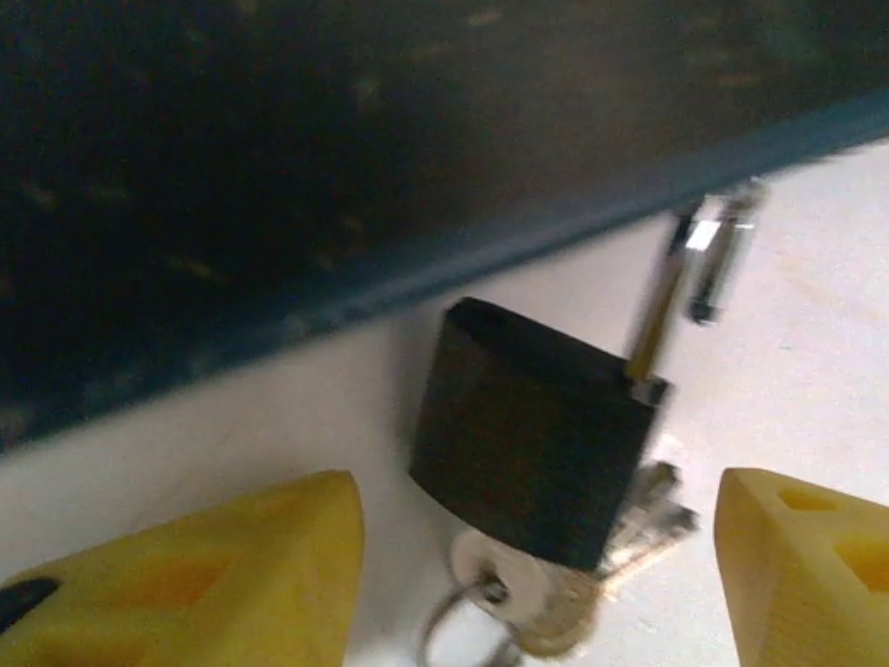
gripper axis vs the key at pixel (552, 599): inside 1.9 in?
yes
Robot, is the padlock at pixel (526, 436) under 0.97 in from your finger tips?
yes
